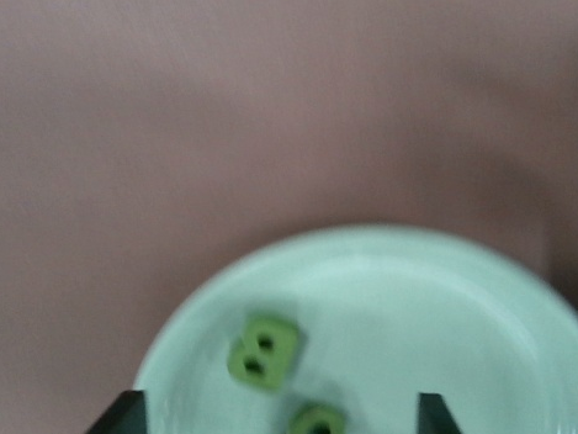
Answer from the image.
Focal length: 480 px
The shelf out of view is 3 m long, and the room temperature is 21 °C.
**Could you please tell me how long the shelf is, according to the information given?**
The shelf is 3 m long.

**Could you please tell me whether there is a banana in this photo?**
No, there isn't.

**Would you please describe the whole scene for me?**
A pale green, round dish sits on a plain brownish surface, partly cut off by the edge of the photo. Small green pieces lie in it, one of them shaped like a letter B, and dark gripper tips show at the bottom. The picture is rather blurry.

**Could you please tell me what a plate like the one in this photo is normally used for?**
A plate is normally used for holding or serving food.

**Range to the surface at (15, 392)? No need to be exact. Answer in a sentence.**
Measured from the camera, the surface at (15, 392) is 9 inches away.

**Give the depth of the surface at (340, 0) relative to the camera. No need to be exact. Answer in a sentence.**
The z-distance from the camera to the surface at (340, 0) is 7 inches.

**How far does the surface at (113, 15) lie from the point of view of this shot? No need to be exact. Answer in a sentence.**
The range from the camera to the surface at (113, 15) is 8 inches.

